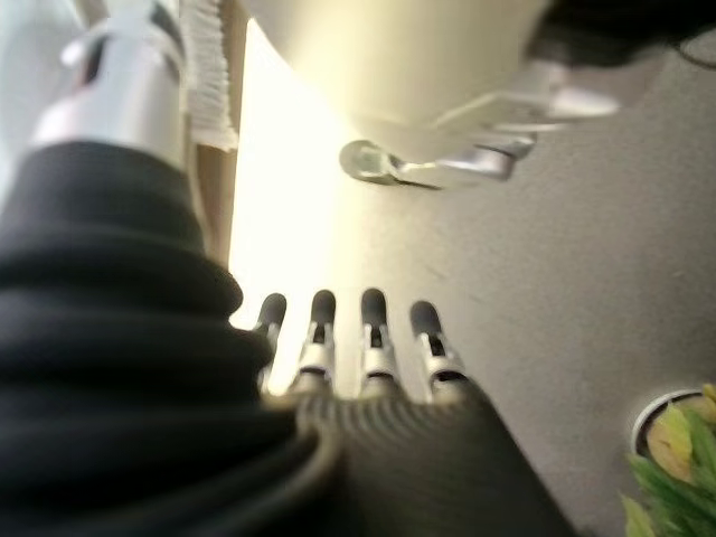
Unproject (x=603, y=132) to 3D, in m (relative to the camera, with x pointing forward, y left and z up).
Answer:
(0.557, -0.416, 0.174)

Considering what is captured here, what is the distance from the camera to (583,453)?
0.641 meters

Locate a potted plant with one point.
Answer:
(677,448)

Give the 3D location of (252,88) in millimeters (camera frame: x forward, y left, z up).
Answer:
(533, 123, 235)

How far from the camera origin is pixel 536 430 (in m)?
0.627

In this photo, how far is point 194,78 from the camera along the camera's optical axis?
37.0cm

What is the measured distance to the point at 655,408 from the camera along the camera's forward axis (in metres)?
0.637

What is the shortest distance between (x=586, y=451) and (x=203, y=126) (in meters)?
0.816

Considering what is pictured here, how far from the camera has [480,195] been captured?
0.570m

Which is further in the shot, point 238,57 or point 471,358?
point 471,358

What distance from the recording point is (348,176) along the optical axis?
559 millimetres

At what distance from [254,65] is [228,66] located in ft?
0.427

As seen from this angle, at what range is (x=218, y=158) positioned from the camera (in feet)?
1.443

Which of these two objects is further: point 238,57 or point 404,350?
point 404,350

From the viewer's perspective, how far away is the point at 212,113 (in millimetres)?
395

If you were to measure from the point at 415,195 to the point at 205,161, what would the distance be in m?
0.320

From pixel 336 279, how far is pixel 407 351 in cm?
17.7
